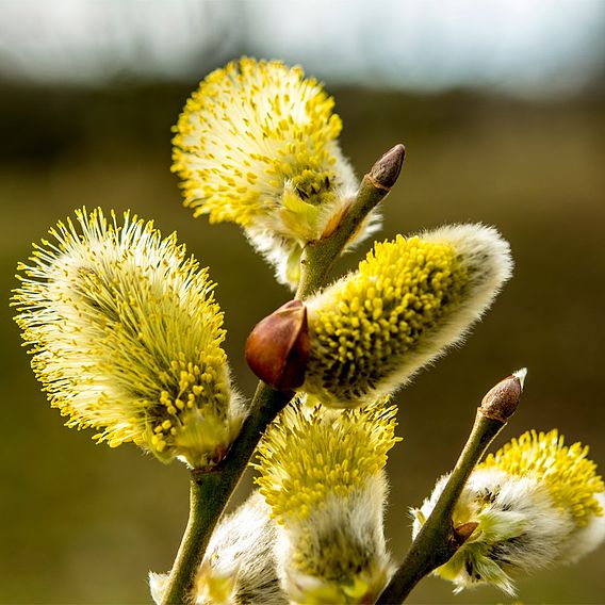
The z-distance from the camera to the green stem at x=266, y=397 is 12.0 cm.
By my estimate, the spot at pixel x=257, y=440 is 12.2 cm from the camera.
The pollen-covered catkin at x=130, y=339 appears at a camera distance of 12.3 cm.
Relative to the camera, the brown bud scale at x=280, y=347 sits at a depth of 11.3 cm.
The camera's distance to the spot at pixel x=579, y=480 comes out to 12.9 cm.
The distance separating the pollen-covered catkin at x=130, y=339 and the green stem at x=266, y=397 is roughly 1.6 cm.
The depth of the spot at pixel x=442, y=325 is 11.5 cm.
